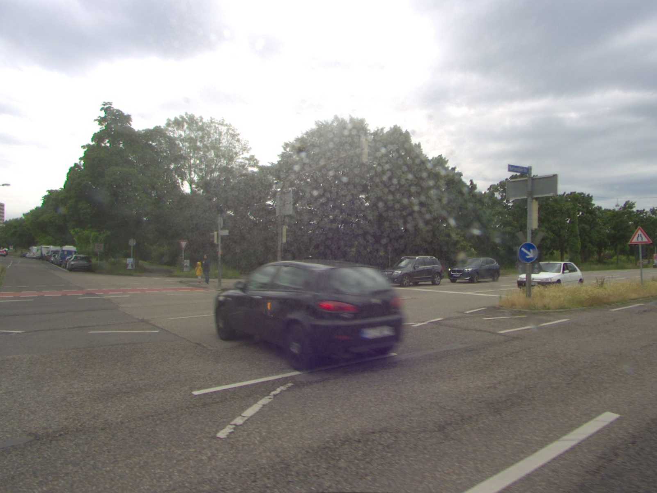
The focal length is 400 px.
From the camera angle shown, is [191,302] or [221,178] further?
[221,178]

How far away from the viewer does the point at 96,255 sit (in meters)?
49.4

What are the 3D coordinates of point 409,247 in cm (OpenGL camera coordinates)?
(845, -16, -4159)

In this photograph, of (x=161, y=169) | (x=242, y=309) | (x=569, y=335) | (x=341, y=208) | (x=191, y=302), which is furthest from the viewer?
(x=161, y=169)

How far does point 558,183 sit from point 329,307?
9.66m

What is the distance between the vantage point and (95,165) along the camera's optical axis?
118 feet

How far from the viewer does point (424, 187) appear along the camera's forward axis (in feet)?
133

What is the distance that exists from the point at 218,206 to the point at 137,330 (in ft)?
93.1

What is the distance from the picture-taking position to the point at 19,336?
792cm

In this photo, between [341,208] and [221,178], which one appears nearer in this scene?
[341,208]

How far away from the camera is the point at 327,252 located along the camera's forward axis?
38.3m

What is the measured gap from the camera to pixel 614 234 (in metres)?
68.0

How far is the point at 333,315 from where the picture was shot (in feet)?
15.9

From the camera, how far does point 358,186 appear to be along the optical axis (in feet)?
113

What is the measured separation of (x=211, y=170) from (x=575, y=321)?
36130 millimetres

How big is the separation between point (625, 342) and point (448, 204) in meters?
36.0

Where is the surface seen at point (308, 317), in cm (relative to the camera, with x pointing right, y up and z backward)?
(-26, -88, -520)

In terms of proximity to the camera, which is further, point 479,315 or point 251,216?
point 251,216

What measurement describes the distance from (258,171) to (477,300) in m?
32.6

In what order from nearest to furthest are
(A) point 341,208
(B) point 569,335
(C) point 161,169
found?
(B) point 569,335
(A) point 341,208
(C) point 161,169

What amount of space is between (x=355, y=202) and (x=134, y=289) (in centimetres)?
1874

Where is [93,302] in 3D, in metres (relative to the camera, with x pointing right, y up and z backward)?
(-7.75, -1.77, -13.67)

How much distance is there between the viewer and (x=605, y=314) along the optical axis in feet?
35.4
